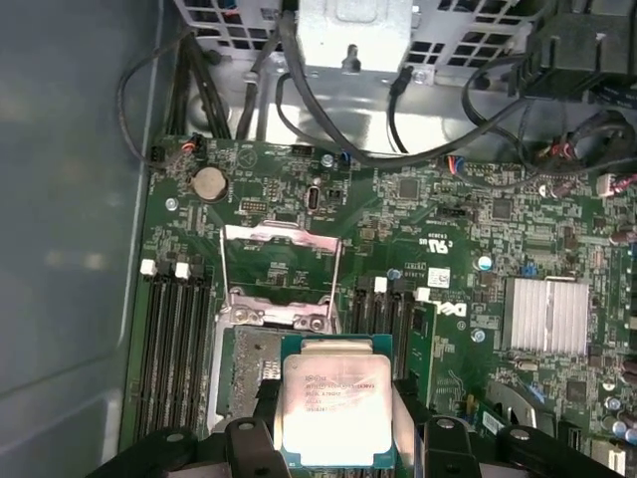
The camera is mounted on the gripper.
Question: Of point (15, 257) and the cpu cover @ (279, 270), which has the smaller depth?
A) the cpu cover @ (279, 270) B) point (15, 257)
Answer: B)

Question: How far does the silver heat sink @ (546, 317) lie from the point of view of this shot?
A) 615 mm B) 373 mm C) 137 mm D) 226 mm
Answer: D)

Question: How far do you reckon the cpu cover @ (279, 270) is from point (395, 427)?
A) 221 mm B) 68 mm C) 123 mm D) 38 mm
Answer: C)

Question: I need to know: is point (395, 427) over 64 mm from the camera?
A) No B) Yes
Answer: B)

